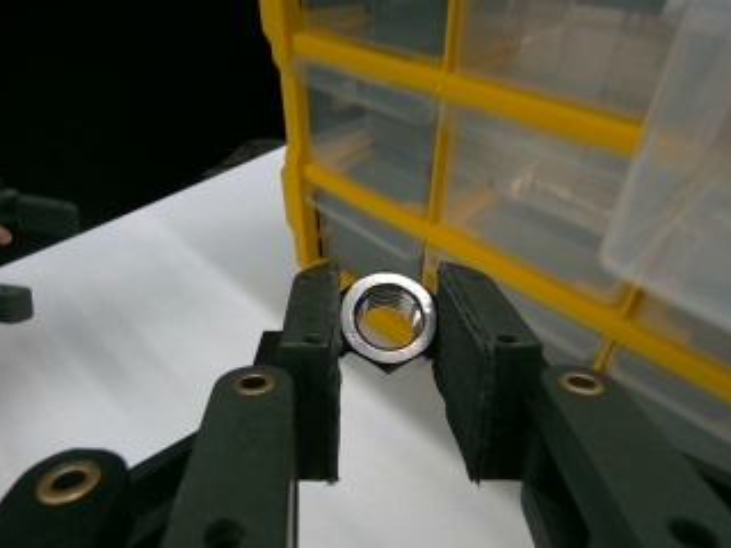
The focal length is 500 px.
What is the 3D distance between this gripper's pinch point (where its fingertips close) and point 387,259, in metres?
0.264

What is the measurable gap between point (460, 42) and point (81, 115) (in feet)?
4.189

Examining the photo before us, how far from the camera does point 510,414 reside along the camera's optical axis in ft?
0.251

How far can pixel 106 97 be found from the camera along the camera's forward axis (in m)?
1.244

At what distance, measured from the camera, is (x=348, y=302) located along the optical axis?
9.8cm

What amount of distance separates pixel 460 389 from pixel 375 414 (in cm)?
27.4

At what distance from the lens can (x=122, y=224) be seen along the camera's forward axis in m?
0.530

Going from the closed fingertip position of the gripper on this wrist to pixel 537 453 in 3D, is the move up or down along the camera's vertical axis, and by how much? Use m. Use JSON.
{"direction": "down", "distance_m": 0.020}

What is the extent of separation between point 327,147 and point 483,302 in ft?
0.953

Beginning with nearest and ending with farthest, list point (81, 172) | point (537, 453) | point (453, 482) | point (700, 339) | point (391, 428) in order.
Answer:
point (537, 453) → point (700, 339) → point (453, 482) → point (391, 428) → point (81, 172)

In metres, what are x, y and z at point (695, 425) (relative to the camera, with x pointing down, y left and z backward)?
(0.077, -0.168, -0.258)

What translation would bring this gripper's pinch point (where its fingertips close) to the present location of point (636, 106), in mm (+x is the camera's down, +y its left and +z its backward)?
(-75, -106, -93)

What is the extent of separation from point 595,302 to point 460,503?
0.472ft

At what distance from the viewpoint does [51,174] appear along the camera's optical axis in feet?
4.069

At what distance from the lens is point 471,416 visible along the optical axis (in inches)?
3.16

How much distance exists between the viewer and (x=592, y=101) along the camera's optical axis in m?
0.216

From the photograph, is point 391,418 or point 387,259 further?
point 387,259

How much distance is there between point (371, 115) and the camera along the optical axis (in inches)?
12.26

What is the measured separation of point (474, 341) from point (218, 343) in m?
0.352

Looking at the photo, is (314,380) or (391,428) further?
(391,428)

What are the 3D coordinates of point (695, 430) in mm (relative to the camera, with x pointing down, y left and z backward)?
(80, -169, -260)

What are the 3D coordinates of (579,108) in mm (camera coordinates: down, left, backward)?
(-72, -93, -219)

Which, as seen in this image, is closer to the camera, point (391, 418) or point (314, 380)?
point (314, 380)

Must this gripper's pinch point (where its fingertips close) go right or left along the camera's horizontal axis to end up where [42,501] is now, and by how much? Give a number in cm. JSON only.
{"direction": "left", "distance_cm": 3.9}

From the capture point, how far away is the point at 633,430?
6.2 centimetres

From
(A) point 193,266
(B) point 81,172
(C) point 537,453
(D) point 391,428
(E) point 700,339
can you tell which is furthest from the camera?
(B) point 81,172

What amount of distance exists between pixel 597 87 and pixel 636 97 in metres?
0.016
